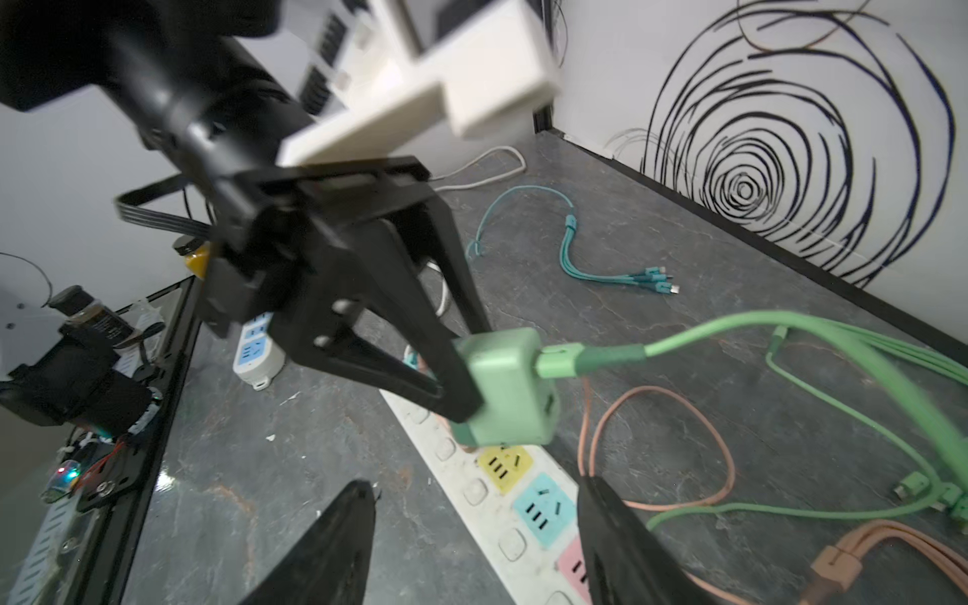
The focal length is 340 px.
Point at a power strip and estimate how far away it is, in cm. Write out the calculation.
Position in the image: (512, 494)
Edges: (458, 514), (549, 456)
Size in the image = sqrt((549 - 458)^2 + (514 - 456)^2) = 108 px
Real size: about 7.9 cm
Depth = focal length * real size / size in the image = 340 * 7.9 / 108 = 24.9 cm
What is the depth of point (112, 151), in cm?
52.1
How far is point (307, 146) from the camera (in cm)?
10.9
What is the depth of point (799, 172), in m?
0.354
